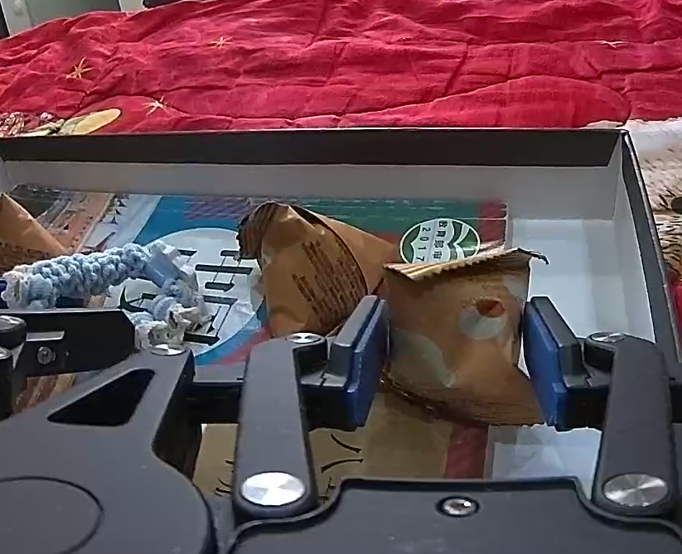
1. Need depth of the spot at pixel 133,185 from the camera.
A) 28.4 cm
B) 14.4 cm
A
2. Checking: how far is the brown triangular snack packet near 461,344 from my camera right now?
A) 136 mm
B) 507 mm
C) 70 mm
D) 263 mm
A
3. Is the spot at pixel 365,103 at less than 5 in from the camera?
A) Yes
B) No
B
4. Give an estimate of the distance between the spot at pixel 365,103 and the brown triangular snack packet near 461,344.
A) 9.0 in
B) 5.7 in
A
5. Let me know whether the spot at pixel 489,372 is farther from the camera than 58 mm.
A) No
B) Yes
B
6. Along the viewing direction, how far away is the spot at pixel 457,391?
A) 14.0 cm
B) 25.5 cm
A
